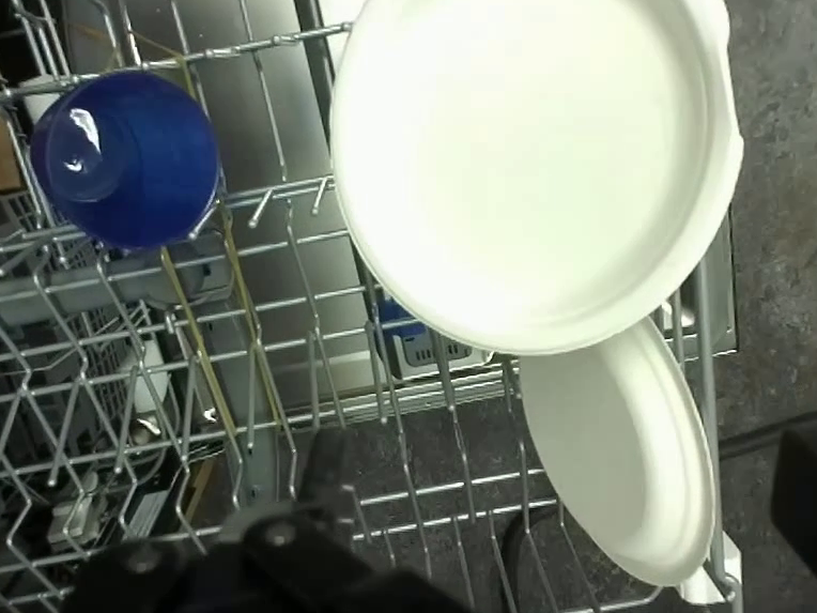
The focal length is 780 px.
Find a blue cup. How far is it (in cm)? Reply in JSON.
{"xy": [128, 158], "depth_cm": 34.3}
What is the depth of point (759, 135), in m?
1.032
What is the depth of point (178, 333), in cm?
45.0
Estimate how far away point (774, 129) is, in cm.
103.0
